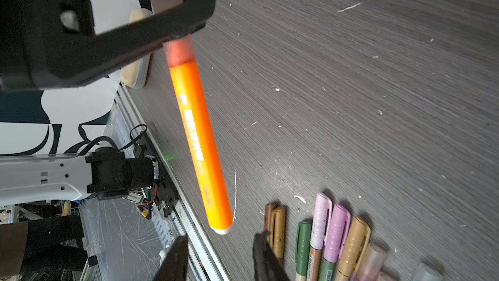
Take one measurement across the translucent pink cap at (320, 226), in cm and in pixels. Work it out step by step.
True span ≈ 5.7 cm
Endpoints: (318, 249), (325, 195)
Span in pixels = √((325 - 318)² + (249 - 195)²) = 54 px
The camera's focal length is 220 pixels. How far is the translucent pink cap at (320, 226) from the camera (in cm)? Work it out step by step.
Distance = focal length × true span / span in pixels = 220 × 5.7 / 54 = 23.2 cm
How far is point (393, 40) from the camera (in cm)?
22.0
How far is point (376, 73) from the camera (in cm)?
22.9
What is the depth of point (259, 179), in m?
0.32
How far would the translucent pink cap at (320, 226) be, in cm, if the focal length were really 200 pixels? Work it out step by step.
Distance = focal length × true span / span in pixels = 200 × 5.7 / 54 = 21.1 cm
